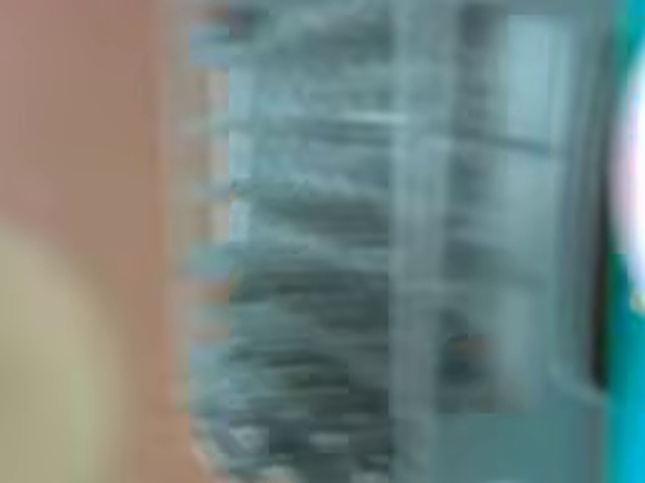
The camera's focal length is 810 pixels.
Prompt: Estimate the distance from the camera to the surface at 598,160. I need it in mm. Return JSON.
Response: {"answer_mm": 309}

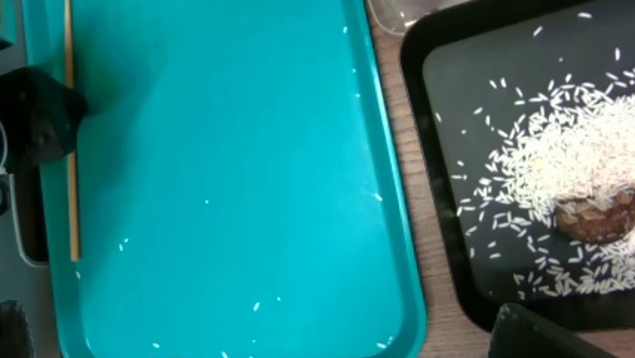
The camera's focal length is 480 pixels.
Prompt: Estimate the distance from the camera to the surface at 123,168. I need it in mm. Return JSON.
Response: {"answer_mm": 389}

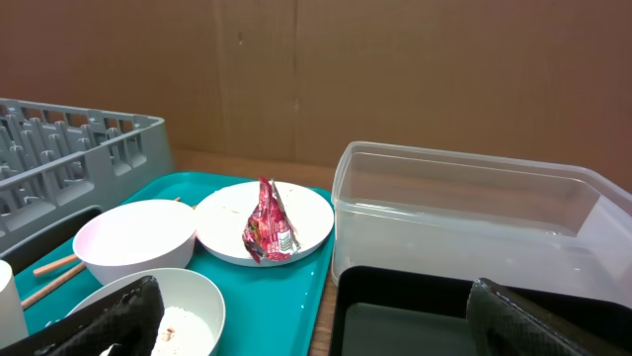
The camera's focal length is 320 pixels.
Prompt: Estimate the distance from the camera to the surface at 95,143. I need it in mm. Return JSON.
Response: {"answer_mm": 575}

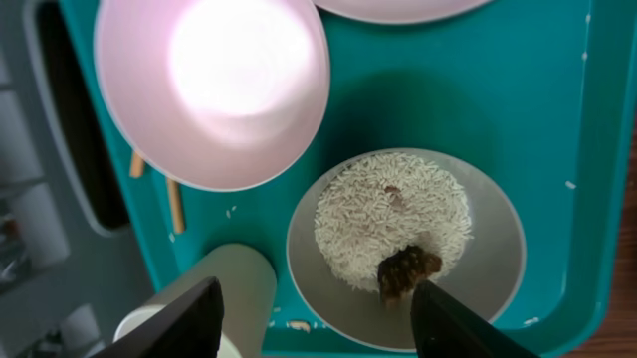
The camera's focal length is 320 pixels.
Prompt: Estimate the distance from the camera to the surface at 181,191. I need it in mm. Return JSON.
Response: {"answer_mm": 232}

